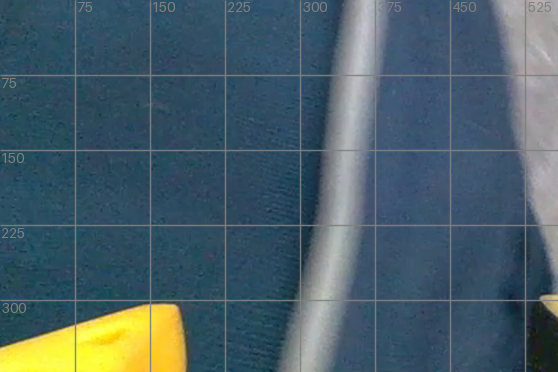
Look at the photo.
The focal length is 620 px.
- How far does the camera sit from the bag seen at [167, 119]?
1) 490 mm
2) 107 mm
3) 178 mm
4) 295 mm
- 3
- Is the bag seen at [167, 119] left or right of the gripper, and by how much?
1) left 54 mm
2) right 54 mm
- 1
